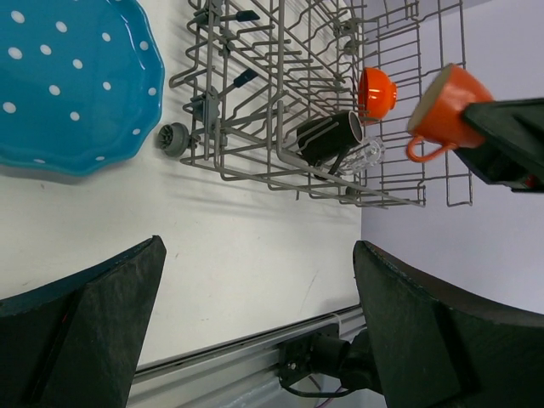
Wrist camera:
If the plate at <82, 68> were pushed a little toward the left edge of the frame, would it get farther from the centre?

yes

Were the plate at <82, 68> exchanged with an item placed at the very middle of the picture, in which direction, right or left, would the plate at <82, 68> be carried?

right

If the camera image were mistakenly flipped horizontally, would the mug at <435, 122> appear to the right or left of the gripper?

left

